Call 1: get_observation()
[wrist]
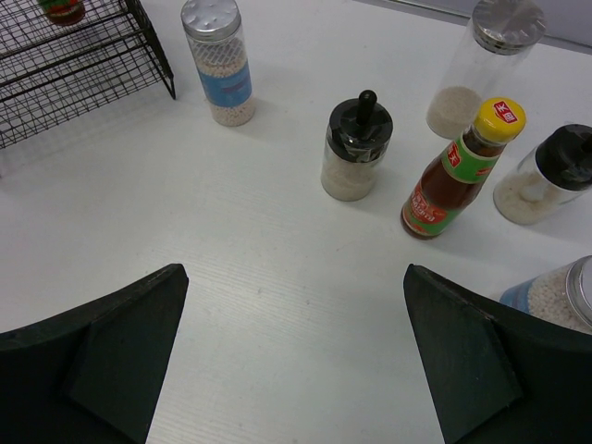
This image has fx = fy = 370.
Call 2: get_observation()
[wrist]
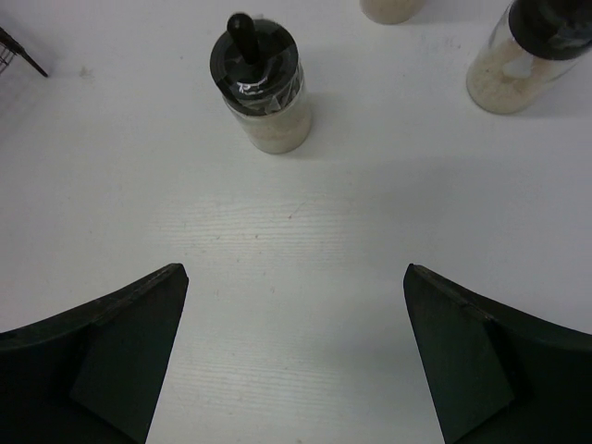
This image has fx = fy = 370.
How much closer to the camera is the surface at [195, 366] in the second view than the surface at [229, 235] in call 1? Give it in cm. 9.1cm
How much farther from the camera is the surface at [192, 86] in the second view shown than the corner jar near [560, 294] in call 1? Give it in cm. 10.1cm
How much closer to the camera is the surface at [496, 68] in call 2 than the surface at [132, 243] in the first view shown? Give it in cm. 13.5cm
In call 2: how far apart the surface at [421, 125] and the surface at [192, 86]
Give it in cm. 22.6cm
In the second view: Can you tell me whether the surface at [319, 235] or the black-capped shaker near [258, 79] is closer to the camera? the black-capped shaker near [258, 79]
